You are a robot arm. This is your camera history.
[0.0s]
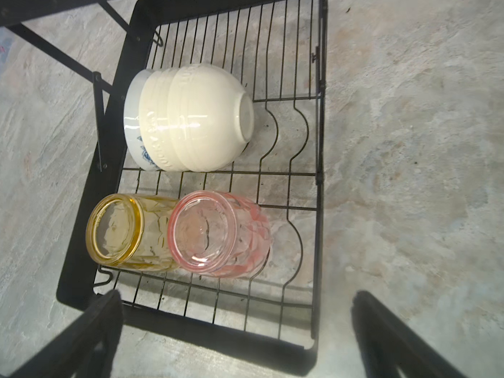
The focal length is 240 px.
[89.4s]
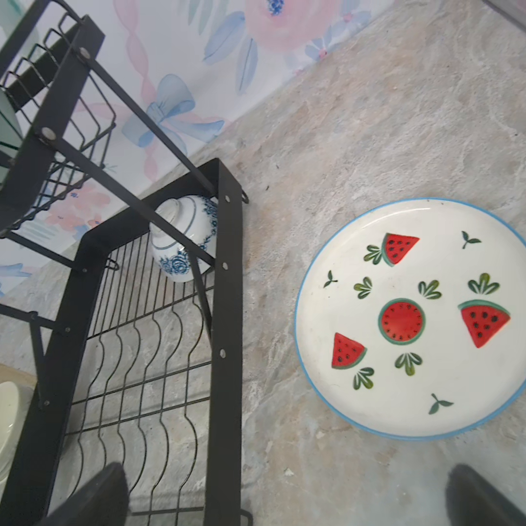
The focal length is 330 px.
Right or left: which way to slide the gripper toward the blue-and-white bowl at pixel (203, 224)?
left
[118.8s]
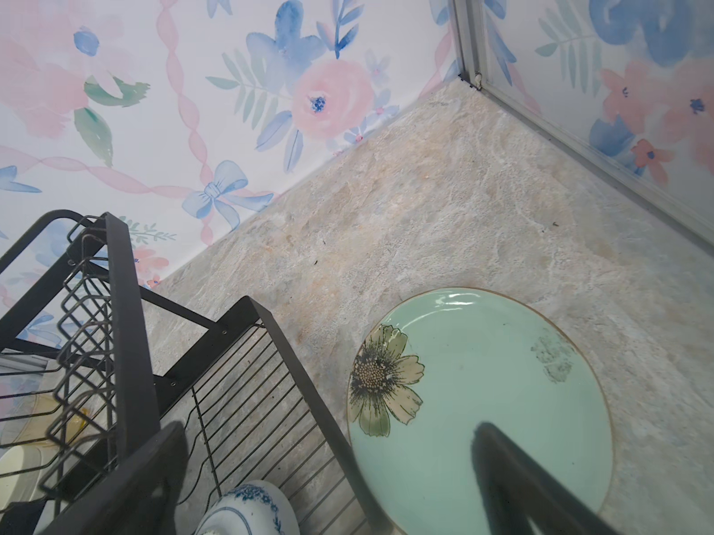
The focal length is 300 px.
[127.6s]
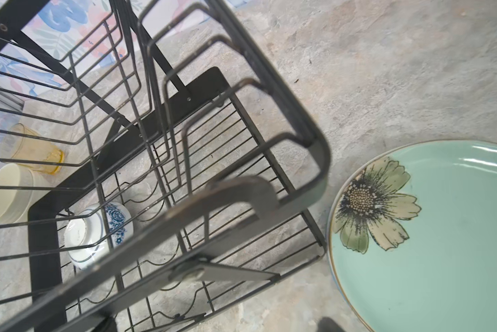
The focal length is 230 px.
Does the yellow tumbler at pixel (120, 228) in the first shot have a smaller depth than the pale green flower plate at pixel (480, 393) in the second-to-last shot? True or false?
True.
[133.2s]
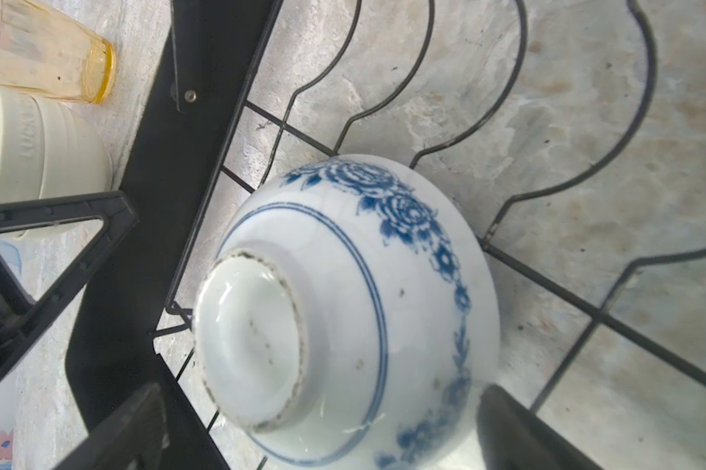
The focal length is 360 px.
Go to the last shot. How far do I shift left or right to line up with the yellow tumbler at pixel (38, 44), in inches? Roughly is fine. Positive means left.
+9
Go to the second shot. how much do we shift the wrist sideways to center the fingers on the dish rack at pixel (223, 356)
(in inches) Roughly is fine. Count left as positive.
+2
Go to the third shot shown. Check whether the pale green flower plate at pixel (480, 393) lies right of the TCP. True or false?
True.
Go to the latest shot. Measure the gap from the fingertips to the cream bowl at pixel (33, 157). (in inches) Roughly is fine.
11
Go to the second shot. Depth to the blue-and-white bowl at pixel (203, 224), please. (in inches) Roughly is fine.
16
